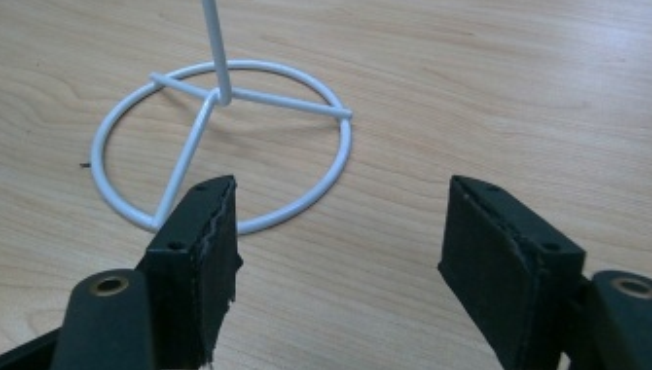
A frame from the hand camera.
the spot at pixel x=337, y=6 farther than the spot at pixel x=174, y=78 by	2.9 inches
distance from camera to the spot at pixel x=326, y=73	10.5 inches
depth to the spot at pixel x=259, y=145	8.6 inches
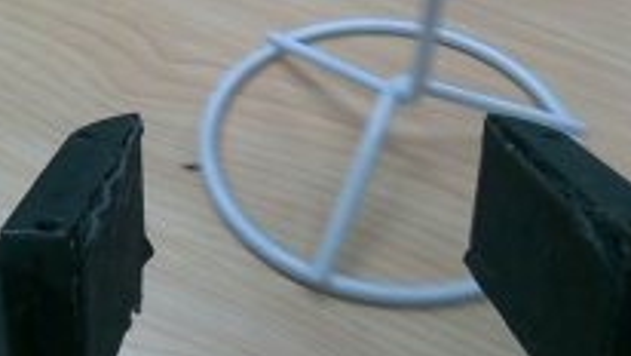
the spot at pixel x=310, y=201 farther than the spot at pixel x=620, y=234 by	6.0 inches
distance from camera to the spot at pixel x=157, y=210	8.8 inches
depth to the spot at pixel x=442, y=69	10.8 inches
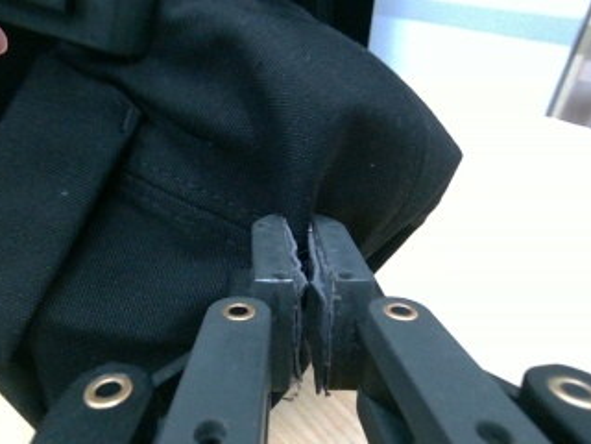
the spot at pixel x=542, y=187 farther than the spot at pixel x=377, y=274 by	3.0 inches
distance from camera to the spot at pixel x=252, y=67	3.8 inches
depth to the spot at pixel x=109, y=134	4.4 inches
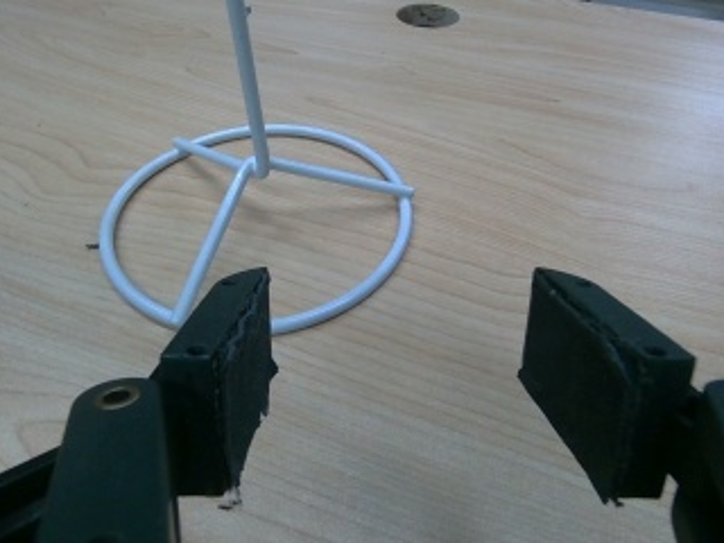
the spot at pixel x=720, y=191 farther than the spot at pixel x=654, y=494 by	6.4 inches
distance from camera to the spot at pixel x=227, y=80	12.0 inches
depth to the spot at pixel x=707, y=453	2.5 inches
